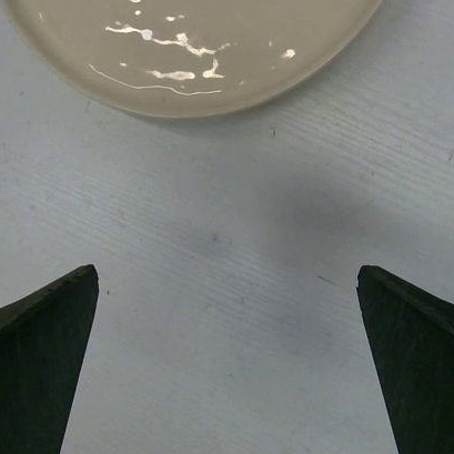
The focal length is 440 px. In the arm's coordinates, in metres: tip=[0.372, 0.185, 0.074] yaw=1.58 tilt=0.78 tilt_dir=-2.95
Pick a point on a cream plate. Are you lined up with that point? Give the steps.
Cream plate: at (203, 18)
Spot straight below the gripper: (255, 240)
Gap right in the image ≈ -0.025 m
Gap up in the image ≈ 0.115 m
Image right, in the arm's axes = (cos(yaw), sin(yaw)) = (cos(1.58), sin(1.58)) = (-0.009, 1.000)
Image up, in the arm's axes = (-sin(yaw), cos(yaw)) = (-1.000, -0.009)
Move = gap right × image right + gap up × image up = -0.025 × (-0.009, 1.000) + 0.115 × (-1.000, -0.009) = (-0.115, -0.026) m
New position = tip + move = (0.372, 0.185) + (-0.115, -0.026) = (0.257, 0.159) m
Length of the move = √((-0.115)² + (-0.026)²) = 0.118 m
Lined up (within 0.02 m)? 0.118 ≥ 0.02, so no
